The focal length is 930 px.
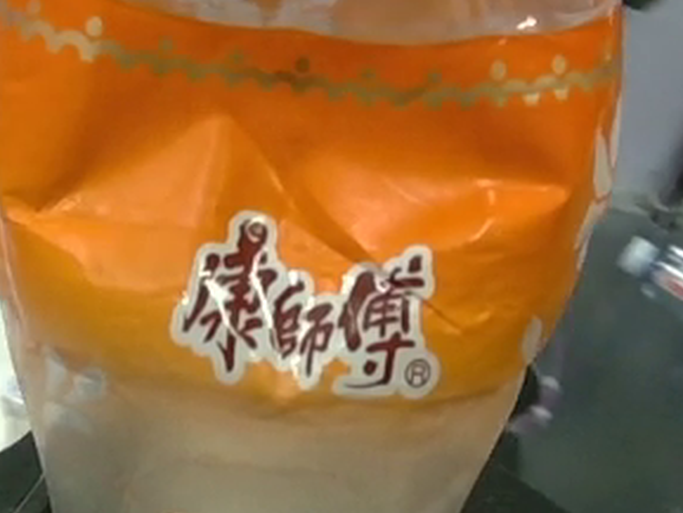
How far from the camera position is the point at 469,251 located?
0.07m

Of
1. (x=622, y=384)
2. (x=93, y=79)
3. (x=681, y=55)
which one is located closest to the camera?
(x=93, y=79)

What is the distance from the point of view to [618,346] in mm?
794

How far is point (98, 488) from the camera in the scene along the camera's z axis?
0.08 m

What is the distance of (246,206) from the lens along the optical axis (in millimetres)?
71

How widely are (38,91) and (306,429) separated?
3.4cm

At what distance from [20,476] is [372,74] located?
0.06m

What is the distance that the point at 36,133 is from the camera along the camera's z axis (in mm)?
72

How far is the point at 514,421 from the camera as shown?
71.0cm

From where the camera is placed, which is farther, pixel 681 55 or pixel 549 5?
pixel 681 55

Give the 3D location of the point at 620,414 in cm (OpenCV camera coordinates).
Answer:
(21.9, 12.5, 73.8)

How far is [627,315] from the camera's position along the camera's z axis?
82.4cm

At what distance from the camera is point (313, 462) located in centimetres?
7.5

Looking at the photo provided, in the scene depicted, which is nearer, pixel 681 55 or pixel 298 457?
pixel 298 457

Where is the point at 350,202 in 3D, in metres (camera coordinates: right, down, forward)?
(0.001, -0.004, 0.072)

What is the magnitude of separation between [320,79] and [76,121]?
0.063 feet

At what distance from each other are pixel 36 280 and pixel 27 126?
1.2 centimetres

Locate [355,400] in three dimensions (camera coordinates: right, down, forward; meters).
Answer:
(0.001, 0.011, 0.072)

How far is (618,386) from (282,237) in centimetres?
73.5

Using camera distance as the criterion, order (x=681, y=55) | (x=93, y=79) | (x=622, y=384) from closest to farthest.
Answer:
1. (x=93, y=79)
2. (x=622, y=384)
3. (x=681, y=55)

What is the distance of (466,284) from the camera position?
7.3 cm
